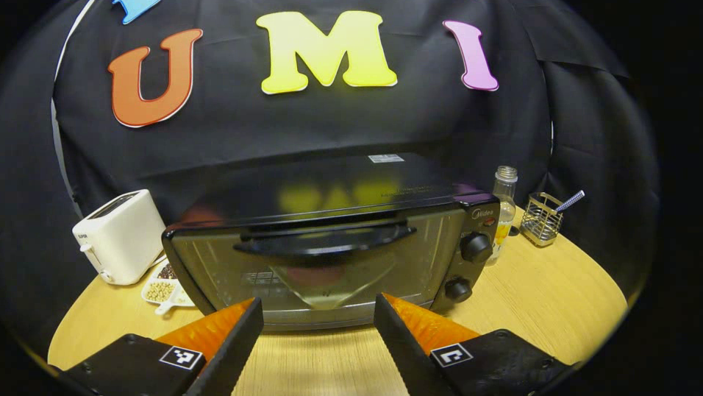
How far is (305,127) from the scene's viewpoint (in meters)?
0.499

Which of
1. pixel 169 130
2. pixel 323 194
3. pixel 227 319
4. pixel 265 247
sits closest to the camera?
pixel 227 319

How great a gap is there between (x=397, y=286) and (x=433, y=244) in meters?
0.062

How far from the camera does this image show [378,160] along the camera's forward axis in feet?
1.055

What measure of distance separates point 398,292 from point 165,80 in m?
0.673

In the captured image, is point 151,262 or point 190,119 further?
point 190,119

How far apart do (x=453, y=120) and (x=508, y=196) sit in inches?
14.46

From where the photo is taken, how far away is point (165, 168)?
43.1cm

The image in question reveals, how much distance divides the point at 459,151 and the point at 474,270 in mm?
490

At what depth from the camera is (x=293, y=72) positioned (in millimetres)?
453

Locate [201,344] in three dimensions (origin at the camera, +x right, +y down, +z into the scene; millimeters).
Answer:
(-66, 77, 71)

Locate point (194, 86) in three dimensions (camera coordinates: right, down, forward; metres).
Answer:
(-0.352, -0.302, 0.398)

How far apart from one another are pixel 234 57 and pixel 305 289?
559 millimetres

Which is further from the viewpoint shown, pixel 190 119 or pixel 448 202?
pixel 190 119

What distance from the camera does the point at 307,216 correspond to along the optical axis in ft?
0.555

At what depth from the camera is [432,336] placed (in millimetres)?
89

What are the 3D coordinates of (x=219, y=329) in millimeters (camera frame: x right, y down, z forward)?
(-65, 77, 88)

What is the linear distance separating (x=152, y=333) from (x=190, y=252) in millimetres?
224

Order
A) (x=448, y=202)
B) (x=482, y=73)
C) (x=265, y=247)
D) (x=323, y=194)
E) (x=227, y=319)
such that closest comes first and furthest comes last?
1. (x=227, y=319)
2. (x=265, y=247)
3. (x=448, y=202)
4. (x=323, y=194)
5. (x=482, y=73)

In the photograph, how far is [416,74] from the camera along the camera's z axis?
51.8 cm

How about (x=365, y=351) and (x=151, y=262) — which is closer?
(x=365, y=351)

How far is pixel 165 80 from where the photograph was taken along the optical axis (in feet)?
1.199

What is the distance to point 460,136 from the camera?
59.9cm
